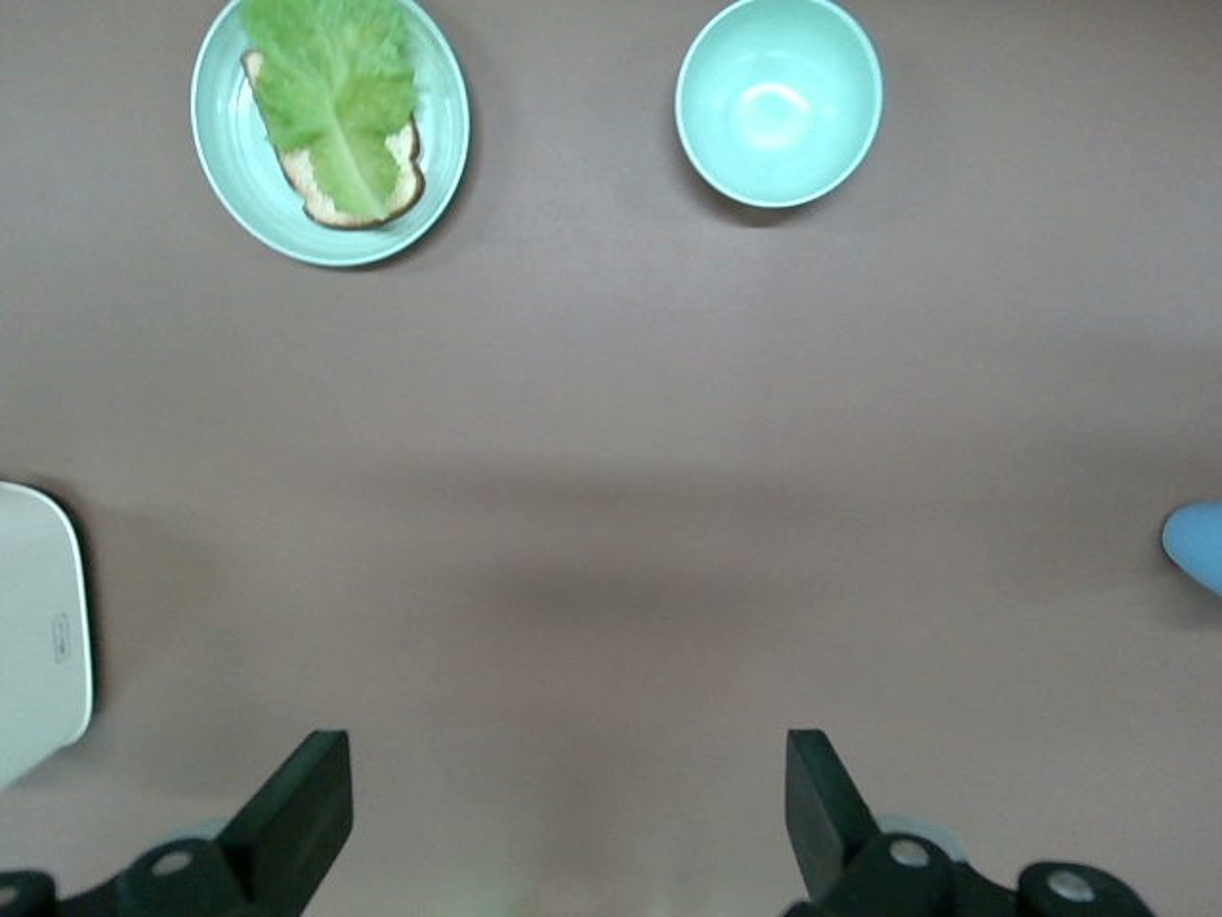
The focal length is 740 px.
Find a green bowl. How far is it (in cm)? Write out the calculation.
Pixel: (778, 98)
Edge pixels: (674, 105), (883, 105)
Apparent size = 883 - 674 = 209 px
Actual size ≈ 13.8 cm
Distance = focal length * actual size / apparent size = 740 * 13.8 / 209 = 48.9 cm
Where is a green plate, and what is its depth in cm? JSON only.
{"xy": [218, 153], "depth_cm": 53.1}
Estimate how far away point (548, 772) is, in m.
0.646
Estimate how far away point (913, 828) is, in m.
0.646
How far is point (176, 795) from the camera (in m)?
0.660
